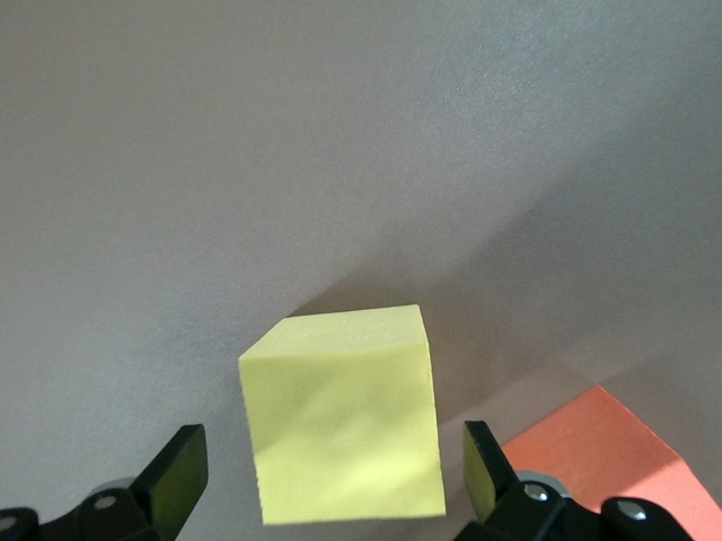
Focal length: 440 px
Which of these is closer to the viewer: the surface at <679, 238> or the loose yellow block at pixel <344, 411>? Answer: The loose yellow block at pixel <344, 411>
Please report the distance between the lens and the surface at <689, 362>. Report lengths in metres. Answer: Roughly 0.188 m
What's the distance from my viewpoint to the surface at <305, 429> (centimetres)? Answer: Roughly 14.2 cm
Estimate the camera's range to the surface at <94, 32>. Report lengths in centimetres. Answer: Roughly 19.3 cm
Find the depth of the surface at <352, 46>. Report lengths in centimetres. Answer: Roughly 18.4 cm
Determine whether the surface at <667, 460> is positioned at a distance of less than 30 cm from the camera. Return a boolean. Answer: True
